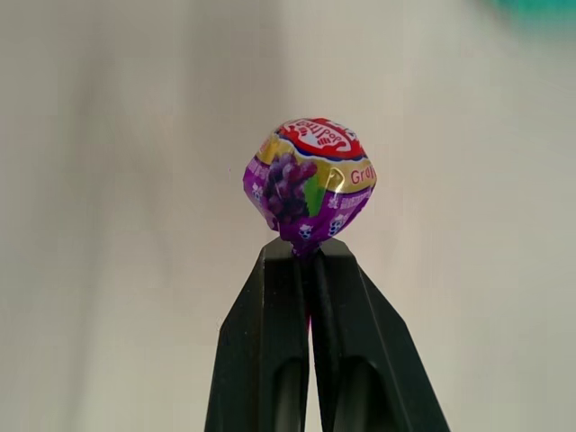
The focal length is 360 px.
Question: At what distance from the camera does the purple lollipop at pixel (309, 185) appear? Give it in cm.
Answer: Roughly 7.3 centimetres from the viewpoint.

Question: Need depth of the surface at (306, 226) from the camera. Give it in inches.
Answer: Approximately 2.9 inches.

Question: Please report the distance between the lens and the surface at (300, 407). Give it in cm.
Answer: It's about 6.1 centimetres away.

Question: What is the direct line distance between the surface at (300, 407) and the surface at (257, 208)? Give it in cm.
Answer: Around 4.1 centimetres.

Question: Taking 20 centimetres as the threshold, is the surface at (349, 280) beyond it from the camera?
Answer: No.

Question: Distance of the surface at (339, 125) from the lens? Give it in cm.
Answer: About 8.3 centimetres.

